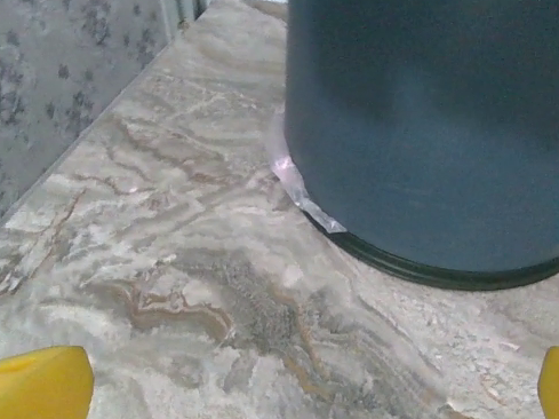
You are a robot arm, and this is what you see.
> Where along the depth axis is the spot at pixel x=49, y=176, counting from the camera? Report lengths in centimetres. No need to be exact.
31 centimetres.
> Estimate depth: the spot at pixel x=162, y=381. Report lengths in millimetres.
223 millimetres.
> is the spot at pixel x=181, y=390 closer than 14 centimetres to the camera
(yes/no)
No.
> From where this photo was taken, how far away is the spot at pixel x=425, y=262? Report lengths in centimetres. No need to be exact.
24 centimetres.
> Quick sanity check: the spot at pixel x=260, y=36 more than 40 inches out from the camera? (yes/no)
No.
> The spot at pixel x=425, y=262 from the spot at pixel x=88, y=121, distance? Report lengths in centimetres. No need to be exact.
33 centimetres.
